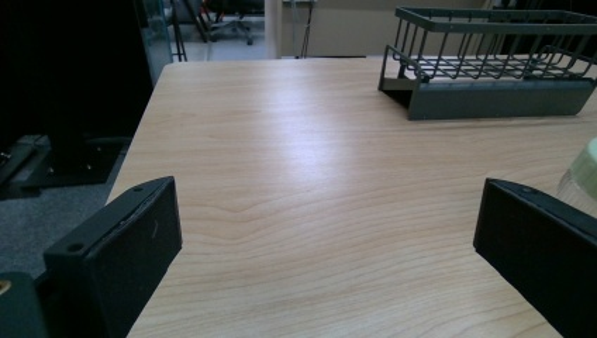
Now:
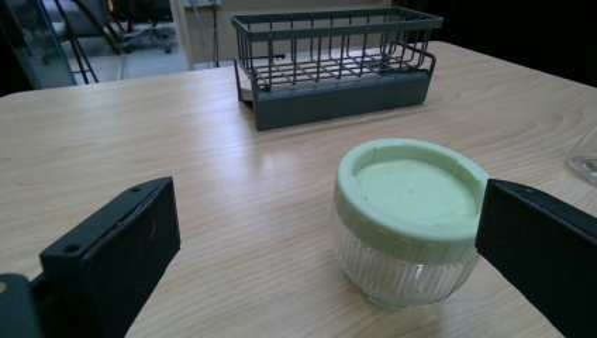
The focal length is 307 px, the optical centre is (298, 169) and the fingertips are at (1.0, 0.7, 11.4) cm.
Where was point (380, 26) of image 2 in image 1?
[560, 27]
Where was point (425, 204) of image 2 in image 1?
out of view
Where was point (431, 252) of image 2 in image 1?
out of view
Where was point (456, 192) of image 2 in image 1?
out of view
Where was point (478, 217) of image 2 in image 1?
out of view
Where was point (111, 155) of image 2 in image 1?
[279, 123]
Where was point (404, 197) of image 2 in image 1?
out of view
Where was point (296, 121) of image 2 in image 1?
[446, 116]
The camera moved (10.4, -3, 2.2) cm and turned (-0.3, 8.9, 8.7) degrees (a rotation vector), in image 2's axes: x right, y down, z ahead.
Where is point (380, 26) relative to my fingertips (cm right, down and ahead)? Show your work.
Match in image 1: (560, 27)
Lens distortion: small
Without the rotation = (560, 27) rotated by (0.3, -8.9, -8.7) degrees = (466, 9)
Disparity in x = 466 − 380 = 86 px
Pixels from centre = 466 − 298 = 168 px
Depth = (focal length × move right − pixels from centre × move ahead) ÷ disparity = (307 × 10.4 − 168 × 2.2) ÷ 86 = (3192.8 − 369.6) ÷ 86 = 2823.2 ÷ 86 = 32.8 cm
Right of the camera ≈ 8.9 cm
Down from the camera ≈ -15.4 cm
Offset = (right, down, depth) − fingertips = (8.9, -15.4, 32.8) − (1.0, 0.7, 11.4) = (7.9, -16.1, 21.4) cm
Is that point where the fingertips would close? no
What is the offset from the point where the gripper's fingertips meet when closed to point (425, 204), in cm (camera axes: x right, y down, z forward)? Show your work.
Match in image 1: out of view, so can't triangulate
Estimated depth ≈ 15.3 cm
Right of the camera = (x − centre x) × depth ÷ focal length = (425 − 298) × 15.3 ÷ 307 = 6.3 cm
Down from the camera = (y − centre y) × depth ÷ focal length = (204 − 169) × 15.3 ÷ 307 = 1.7 cm
Offset = (right, down, depth) − fingertips = (6.3, 1.7, 15.3) − (1.0, 0.7, 11.4) = (5.3, 1.0, 3.9) cm
Is that point where the fingertips would close? no
